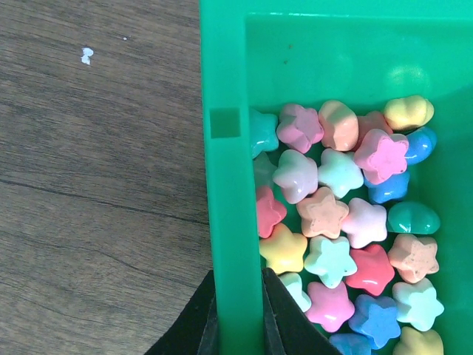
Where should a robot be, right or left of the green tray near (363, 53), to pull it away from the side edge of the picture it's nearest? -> left
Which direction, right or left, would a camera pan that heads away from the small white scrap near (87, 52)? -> right
